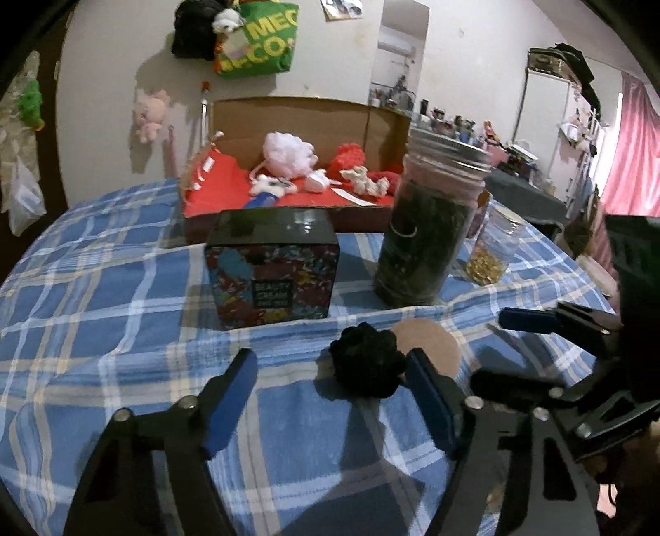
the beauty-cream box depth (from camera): 5.0 inches.
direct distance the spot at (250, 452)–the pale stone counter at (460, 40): No pale stone counter in this image.
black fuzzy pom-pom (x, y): (367, 363)
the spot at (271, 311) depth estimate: 5.8 inches.
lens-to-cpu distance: No cpu in this image.
